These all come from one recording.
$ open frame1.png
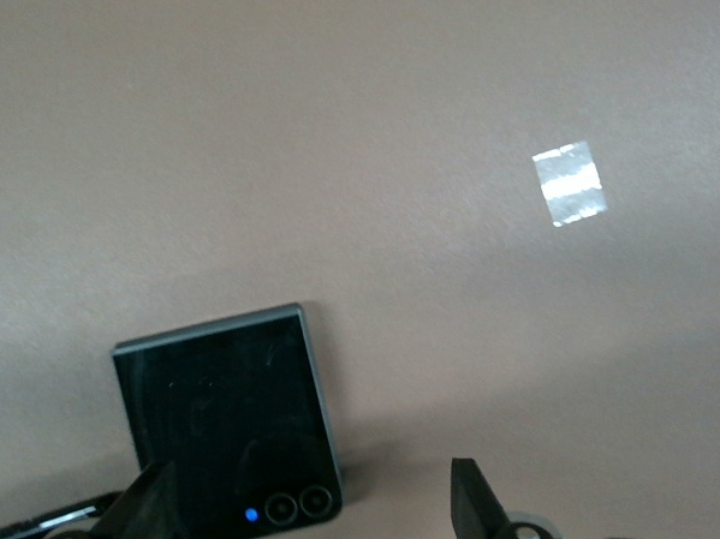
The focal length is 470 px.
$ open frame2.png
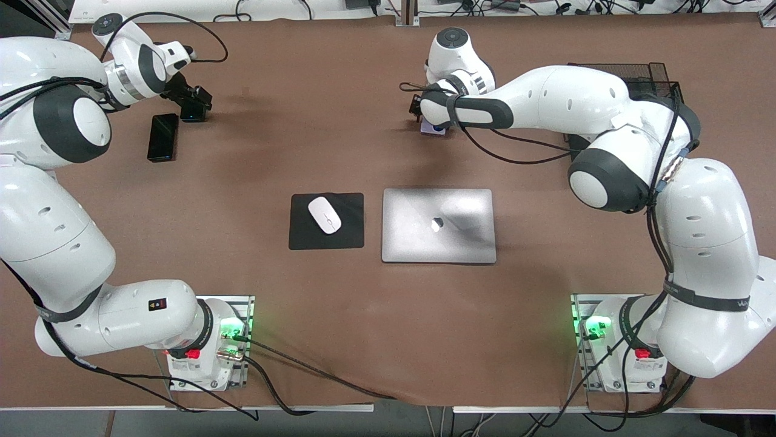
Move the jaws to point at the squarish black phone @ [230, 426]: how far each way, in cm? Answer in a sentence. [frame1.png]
I'd say 3 cm to the left and 1 cm up.
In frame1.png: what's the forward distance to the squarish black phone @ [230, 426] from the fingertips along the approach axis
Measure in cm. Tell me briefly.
Approx. 1 cm.
